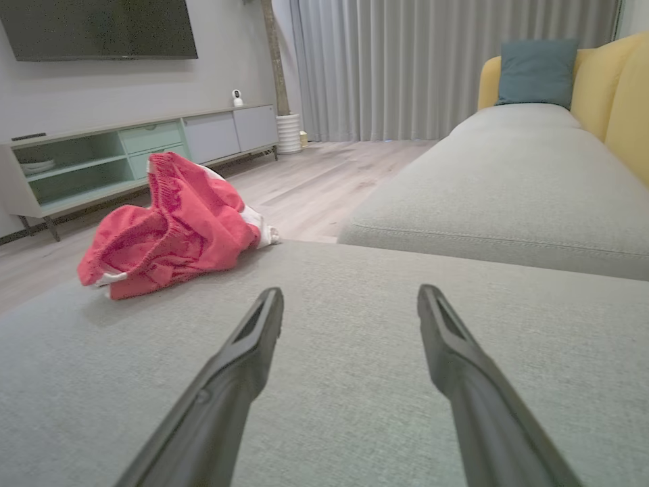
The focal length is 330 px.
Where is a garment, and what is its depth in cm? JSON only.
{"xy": [165, 242], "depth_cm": 34.4}
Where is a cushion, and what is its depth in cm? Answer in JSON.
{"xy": [538, 61], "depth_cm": 210.7}
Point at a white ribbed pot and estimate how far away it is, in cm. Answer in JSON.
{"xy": [289, 120], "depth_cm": 328.5}
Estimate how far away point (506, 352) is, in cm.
22.4
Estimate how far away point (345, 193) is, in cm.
198.0
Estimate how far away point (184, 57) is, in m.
2.443
